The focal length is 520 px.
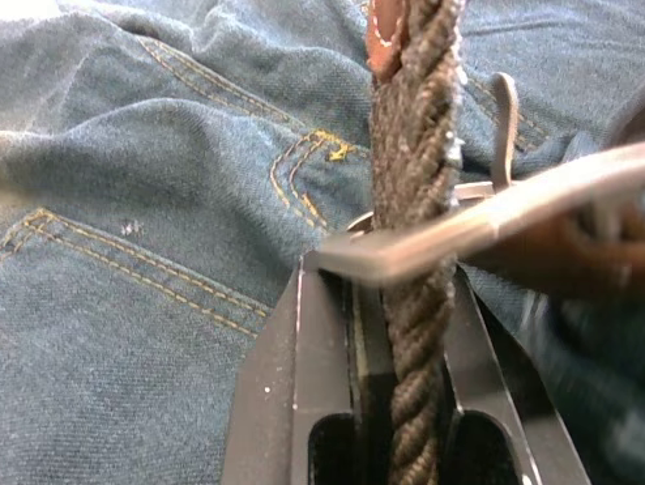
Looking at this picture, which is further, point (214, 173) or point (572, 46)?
point (572, 46)

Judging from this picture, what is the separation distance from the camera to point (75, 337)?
0.146 metres

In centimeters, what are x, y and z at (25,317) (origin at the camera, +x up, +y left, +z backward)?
(-2.2, 8.8, -15.4)

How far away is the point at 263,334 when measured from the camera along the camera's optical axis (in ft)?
0.228

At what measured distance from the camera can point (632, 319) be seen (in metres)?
0.077

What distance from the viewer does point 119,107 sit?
0.211m

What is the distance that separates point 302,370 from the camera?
6.2 cm

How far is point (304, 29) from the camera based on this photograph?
23.0cm

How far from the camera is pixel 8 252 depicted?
0.170 meters

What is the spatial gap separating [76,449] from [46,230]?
7.9 centimetres

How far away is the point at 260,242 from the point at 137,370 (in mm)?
48

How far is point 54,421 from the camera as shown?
0.424ft

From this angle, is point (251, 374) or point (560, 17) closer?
point (251, 374)

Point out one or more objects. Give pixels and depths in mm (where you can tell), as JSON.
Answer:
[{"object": "buckle", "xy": [535, 199]}, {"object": "braided belt", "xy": [414, 194], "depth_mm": 59}]

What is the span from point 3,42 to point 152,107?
10.9cm

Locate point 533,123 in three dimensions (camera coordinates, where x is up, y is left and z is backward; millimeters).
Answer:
(42, -74, -178)

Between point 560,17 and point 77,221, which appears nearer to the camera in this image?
point 77,221

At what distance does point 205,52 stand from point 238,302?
12.4 centimetres
